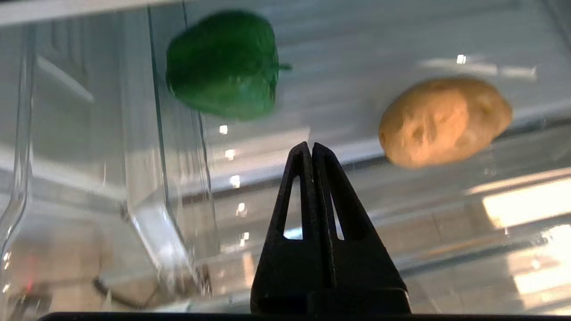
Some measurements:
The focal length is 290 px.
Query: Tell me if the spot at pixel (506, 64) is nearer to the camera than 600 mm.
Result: Yes
